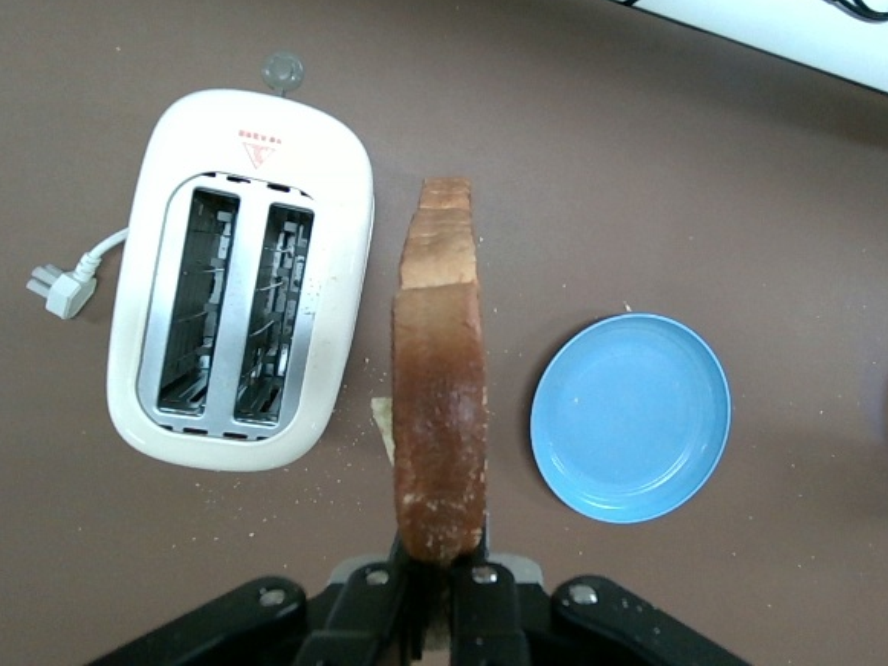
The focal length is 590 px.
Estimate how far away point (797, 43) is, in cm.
57.6
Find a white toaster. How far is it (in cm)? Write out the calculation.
Position in the image: (240, 301)
Opposite edges: (208, 467), (273, 95)
Apparent span = √((273 - 208)² + (467 - 95)²) = 378 px
Actual span ≈ 21.5 cm
Distance from the camera = focal length · actual span / apparent span = 590 · 21.5 / 378 = 33.6 cm
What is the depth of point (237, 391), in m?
0.342
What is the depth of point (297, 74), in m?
0.345
